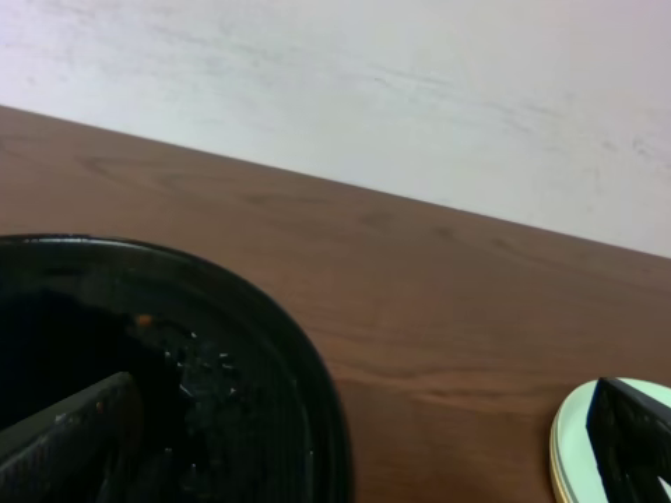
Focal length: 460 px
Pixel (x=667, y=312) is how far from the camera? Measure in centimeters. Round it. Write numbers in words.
Forty-nine centimetres.
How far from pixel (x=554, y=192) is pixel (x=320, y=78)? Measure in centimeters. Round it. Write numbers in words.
Thirty-four centimetres.
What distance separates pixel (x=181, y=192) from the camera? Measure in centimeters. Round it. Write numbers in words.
Fifty-one centimetres.
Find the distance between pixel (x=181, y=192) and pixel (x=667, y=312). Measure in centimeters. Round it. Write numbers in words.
Fifty-six centimetres.
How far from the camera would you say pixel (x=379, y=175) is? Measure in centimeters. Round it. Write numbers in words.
Sixty-one centimetres.
